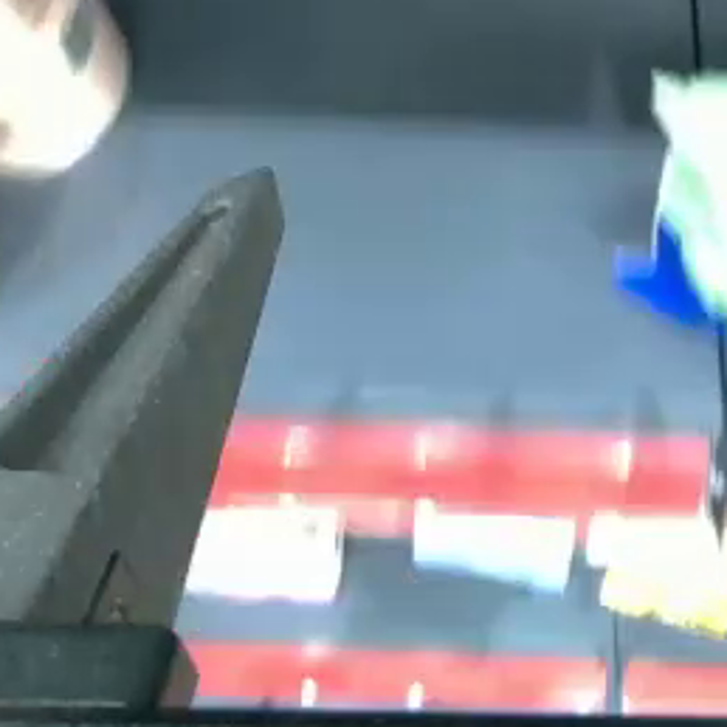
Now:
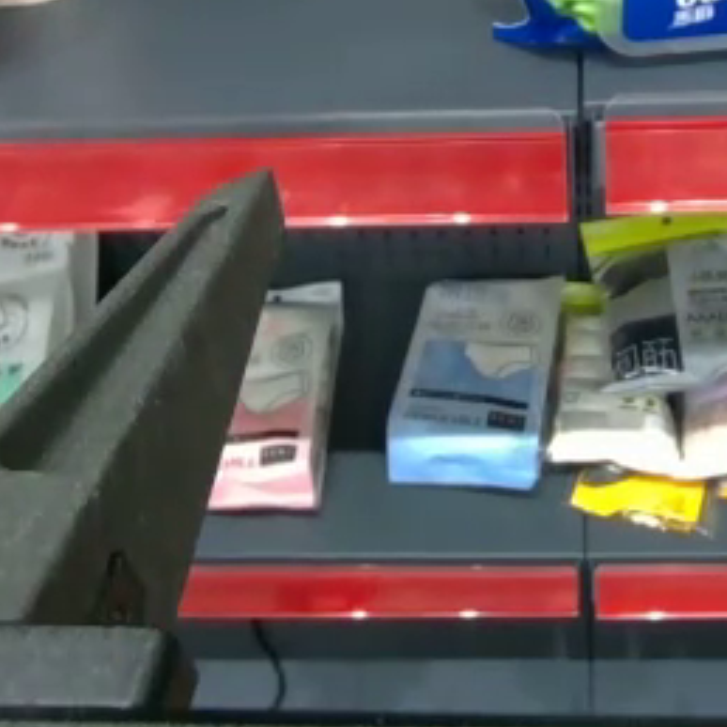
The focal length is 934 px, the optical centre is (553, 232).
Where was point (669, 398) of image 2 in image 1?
hidden
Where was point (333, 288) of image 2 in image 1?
hidden
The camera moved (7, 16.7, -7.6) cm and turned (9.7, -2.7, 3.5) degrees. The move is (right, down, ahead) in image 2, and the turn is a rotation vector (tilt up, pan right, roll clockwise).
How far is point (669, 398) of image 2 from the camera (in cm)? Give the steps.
In image 1: hidden, so can't triangulate
Depth by eye ≈ 75.1 cm
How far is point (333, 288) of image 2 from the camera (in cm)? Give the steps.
In image 1: hidden, so can't triangulate
Depth by eye ≈ 84.1 cm
